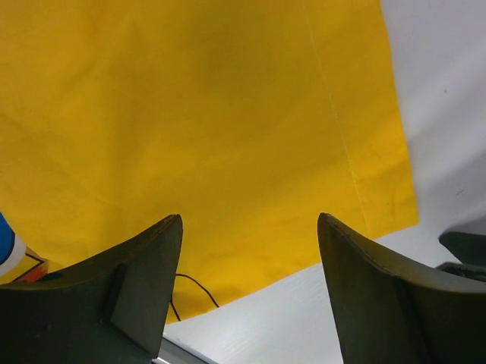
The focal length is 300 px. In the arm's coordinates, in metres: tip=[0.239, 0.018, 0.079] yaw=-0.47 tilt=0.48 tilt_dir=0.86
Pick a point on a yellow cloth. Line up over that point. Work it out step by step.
Yellow cloth: pixel (240, 117)
Spot straight below the gripper: (238, 172)
Gap right in the picture ≈ 0.002 m
Gap up in the picture ≈ 0.039 m
Picture right, in the arm's axes = (cos(yaw), sin(yaw)) = (cos(-0.47), sin(-0.47)) = (0.892, -0.453)
Picture up, in the arm's axes = (-sin(yaw), cos(yaw)) = (0.453, 0.892)
Move = gap right · picture right + gap up · picture up = 0.002 · (0.892, -0.453) + 0.039 · (0.453, 0.892) = (0.019, 0.034) m
Target = tip + move = (0.239, 0.018) + (0.019, 0.034) = (0.258, 0.052) m
Distance to move = √(0.019² + 0.034²) = 0.039 m
Already lined up (within 0.02 m)? 0.039 ≥ 0.02, so no
